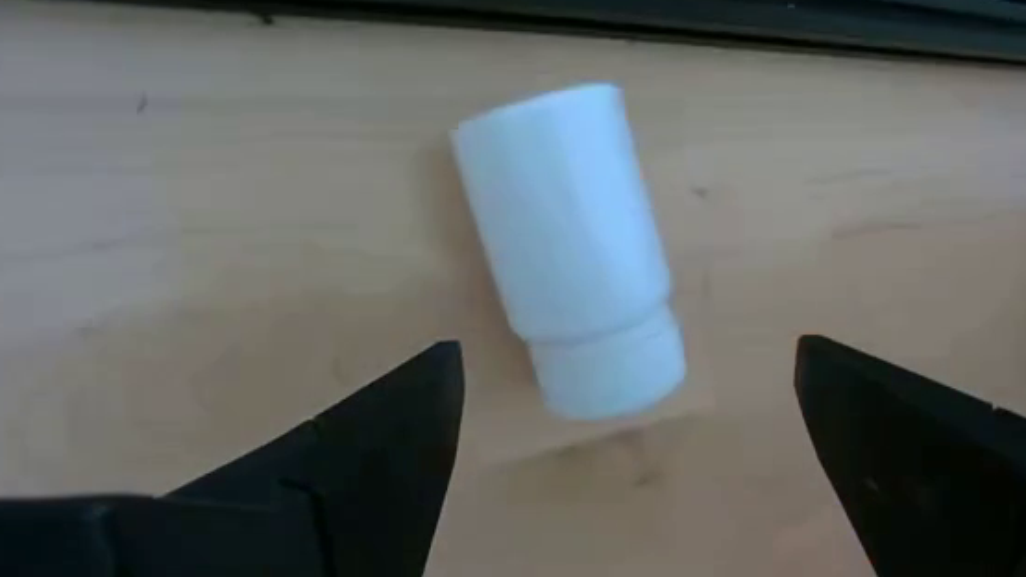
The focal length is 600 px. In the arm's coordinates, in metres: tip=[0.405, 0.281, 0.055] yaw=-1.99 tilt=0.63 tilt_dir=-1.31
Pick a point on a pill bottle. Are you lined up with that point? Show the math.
Pill bottle: at (570, 246)
Going straight down, the gripper lands at: (549, 339)
Error right in the image ≈ 0.002 m
Error up in the image ≈ 0.021 m
Image right, in the arm's axes = (cos(yaw), sin(yaw)) = (cos(-1.99), sin(-1.99)) = (-0.407, -0.913)
Image up, in the arm's axes = (-sin(yaw), cos(yaw)) = (0.913, -0.407)
Move = error right × image right + error up × image up = 0.002 × (-0.407, -0.913) + 0.021 × (0.913, -0.407) = (0.018, -0.010) m
New position = tip + move = (0.405, 0.281) + (0.018, -0.010) = (0.423, 0.271) m
Length of the move = √(0.018² + (-0.010)²) = 0.021 m
Lined up (within 0.02 m)? 0.021 ≥ 0.02, so no
